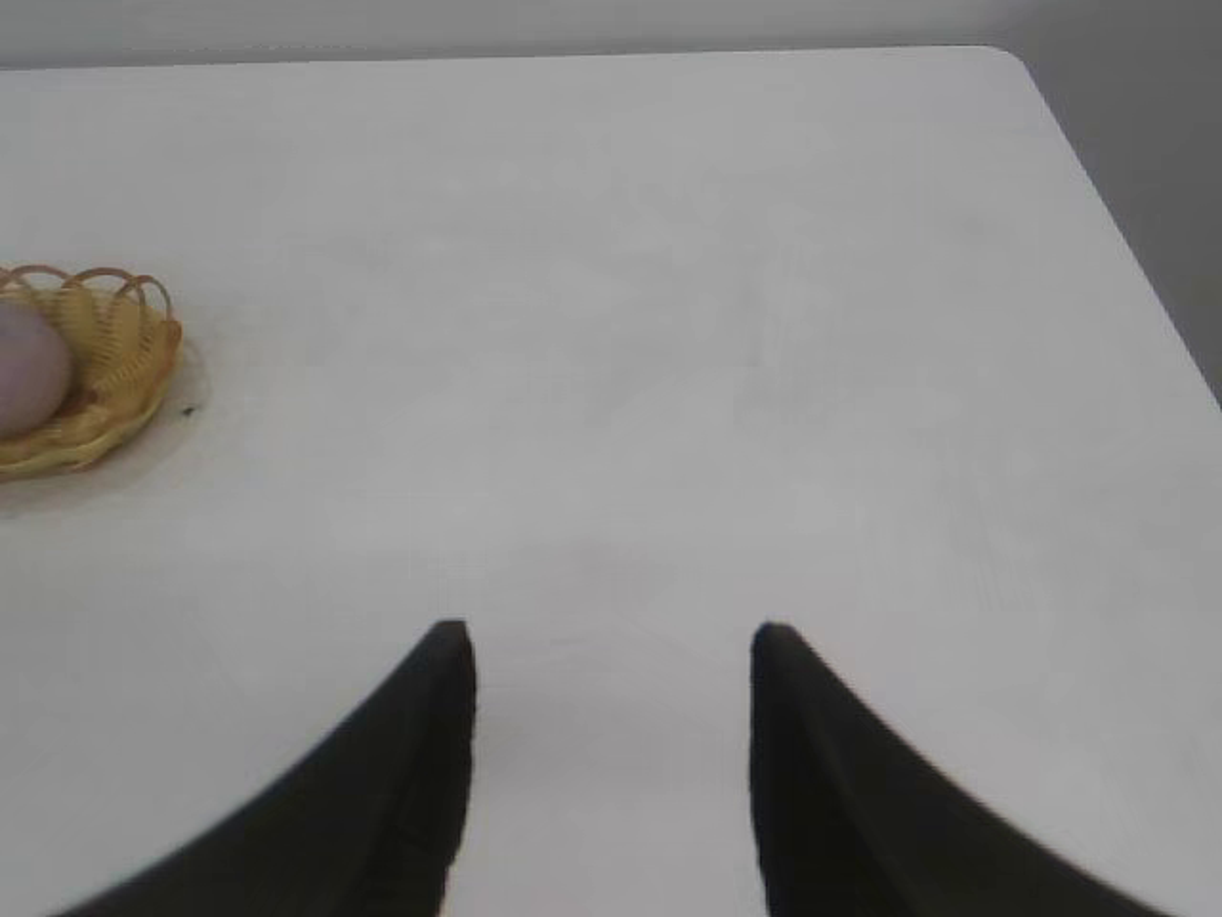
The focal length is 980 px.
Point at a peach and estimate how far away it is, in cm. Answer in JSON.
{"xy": [29, 369], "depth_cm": 42.4}
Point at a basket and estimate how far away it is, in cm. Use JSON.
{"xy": [121, 373], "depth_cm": 45.1}
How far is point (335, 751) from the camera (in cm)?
8.9
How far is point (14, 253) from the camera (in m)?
0.532
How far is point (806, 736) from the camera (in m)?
0.094
